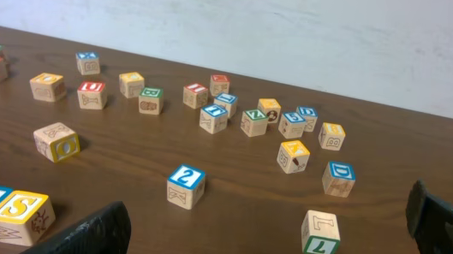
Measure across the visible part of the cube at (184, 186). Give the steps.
Actual size ≈ 4.1 cm
Endpoints: (178, 205), (192, 168)
Size in the image = sqrt((192 - 178)^2 + (205 - 168)^2) = 40 px
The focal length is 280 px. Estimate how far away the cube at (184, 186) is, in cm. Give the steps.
Depth = focal length * actual size / size in the image = 280 * 4.1 / 40 = 28.7 cm
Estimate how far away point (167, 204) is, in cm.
29.2
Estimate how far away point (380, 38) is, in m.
0.555
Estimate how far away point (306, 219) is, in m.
0.279
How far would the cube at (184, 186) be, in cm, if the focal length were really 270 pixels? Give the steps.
Depth = focal length * actual size / size in the image = 270 * 4.1 / 40 = 27.7 cm
